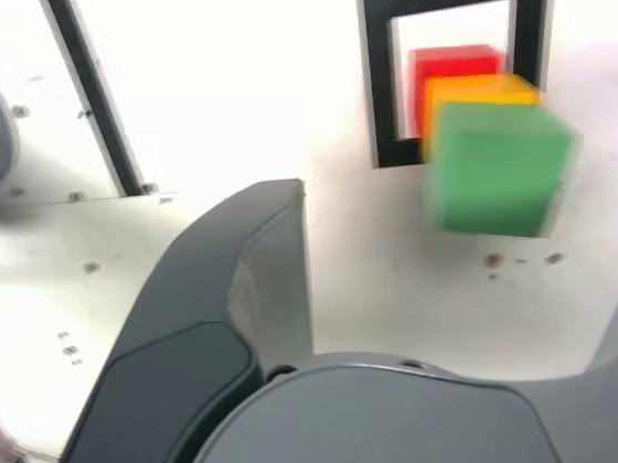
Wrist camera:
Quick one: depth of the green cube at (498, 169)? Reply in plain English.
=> Around 14.1 centimeters.
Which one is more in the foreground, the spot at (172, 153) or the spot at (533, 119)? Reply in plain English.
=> The spot at (533, 119) is closer.
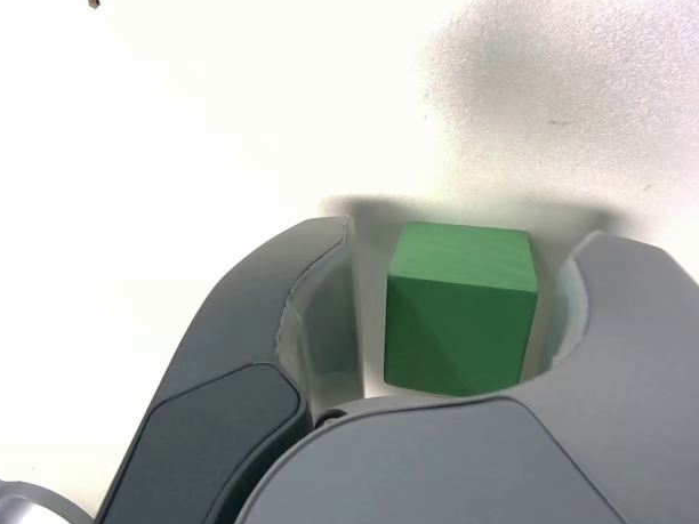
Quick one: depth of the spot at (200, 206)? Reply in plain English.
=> Around 17.4 centimeters.
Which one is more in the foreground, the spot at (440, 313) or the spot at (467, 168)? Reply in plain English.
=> The spot at (440, 313) is closer.
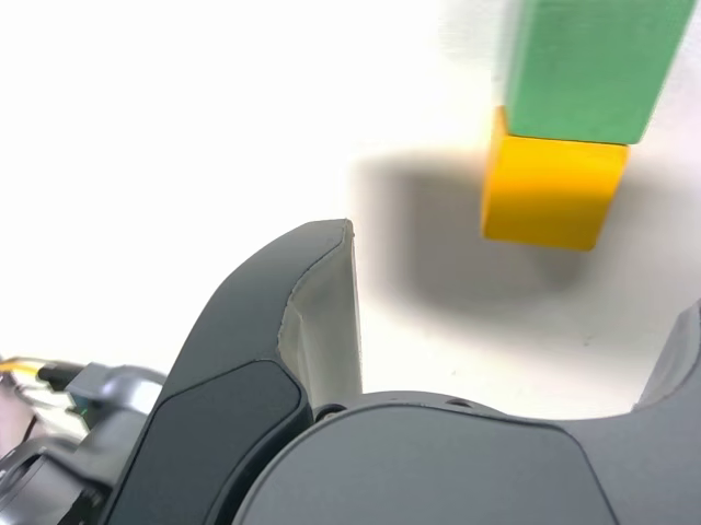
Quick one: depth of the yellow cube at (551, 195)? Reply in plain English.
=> Around 14.5 centimeters.
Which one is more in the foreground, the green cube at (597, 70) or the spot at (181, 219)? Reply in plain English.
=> The green cube at (597, 70) is closer.
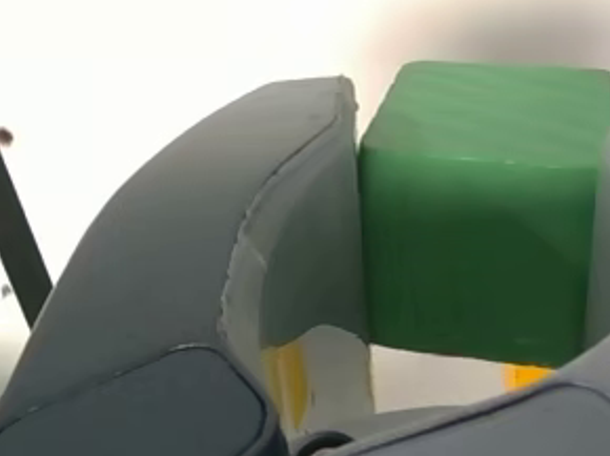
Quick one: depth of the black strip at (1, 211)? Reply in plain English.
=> Around 37.3 centimeters.
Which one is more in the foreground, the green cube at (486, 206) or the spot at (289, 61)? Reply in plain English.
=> The green cube at (486, 206) is closer.
